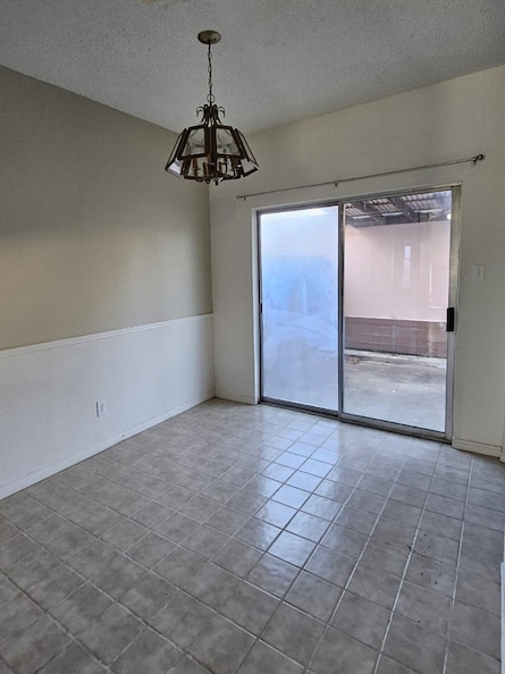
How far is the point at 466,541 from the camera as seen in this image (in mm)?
2131

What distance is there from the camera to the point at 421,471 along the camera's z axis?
9.26ft

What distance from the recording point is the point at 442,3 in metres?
1.93

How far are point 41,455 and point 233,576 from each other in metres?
1.65

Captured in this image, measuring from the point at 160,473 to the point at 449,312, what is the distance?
2.51 metres

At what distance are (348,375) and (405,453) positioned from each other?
1340 millimetres

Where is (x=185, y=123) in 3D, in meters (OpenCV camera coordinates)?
(-0.62, -1.97, 3.34)

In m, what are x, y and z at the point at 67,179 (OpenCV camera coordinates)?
(-1.37, -1.17, 2.67)

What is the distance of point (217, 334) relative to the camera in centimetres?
428

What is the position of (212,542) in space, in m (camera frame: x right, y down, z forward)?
(-0.22, 1.07, 2.09)

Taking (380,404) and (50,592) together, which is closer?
(50,592)

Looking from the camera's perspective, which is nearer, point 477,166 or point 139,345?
point 477,166

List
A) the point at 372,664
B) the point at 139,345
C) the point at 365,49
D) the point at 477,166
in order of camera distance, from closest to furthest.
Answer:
the point at 372,664
the point at 365,49
the point at 477,166
the point at 139,345

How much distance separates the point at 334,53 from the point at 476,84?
110 cm

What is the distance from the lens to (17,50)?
2090 mm

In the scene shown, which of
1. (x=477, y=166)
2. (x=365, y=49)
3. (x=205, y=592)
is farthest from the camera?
(x=477, y=166)

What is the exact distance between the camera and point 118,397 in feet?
10.7

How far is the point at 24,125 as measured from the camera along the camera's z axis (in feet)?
7.81

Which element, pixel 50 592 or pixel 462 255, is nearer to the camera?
pixel 50 592

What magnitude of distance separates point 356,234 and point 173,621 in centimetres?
304

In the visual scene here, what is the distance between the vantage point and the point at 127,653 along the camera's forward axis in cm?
151

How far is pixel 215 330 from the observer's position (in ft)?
14.1

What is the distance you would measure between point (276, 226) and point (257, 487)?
2448 mm
